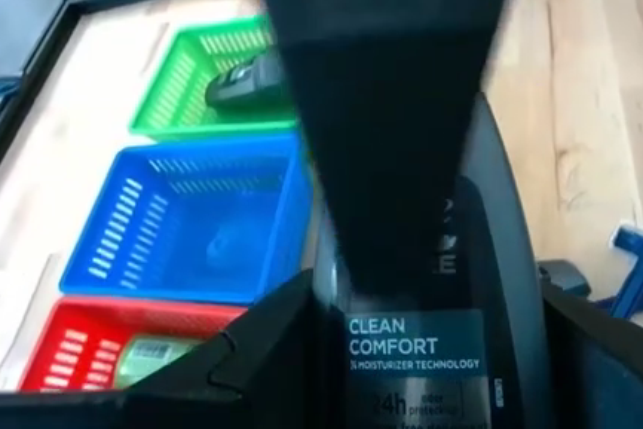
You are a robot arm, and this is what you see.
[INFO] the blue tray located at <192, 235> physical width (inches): 6.0
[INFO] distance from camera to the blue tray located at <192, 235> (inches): 14.4
